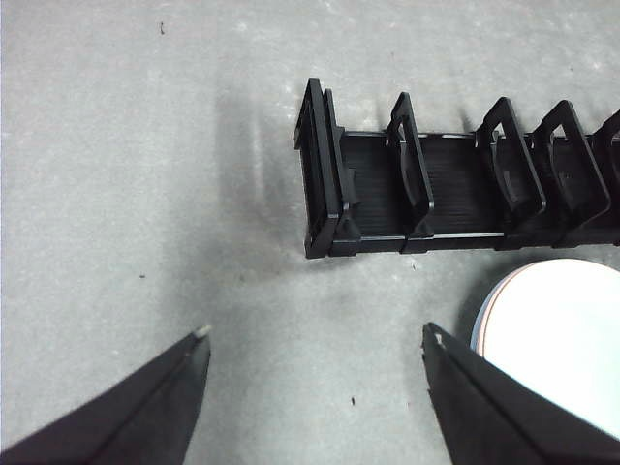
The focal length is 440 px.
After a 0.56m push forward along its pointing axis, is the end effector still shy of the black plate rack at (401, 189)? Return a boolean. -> False
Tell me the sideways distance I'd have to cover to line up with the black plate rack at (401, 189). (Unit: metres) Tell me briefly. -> About 0.074m to the right, I think.
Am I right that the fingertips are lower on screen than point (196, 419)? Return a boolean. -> False.
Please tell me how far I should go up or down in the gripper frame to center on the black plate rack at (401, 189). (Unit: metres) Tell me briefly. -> It's 0.029m down in the gripper's frame.
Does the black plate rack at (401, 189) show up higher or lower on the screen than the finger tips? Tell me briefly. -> The black plate rack at (401, 189) is higher in the picture.
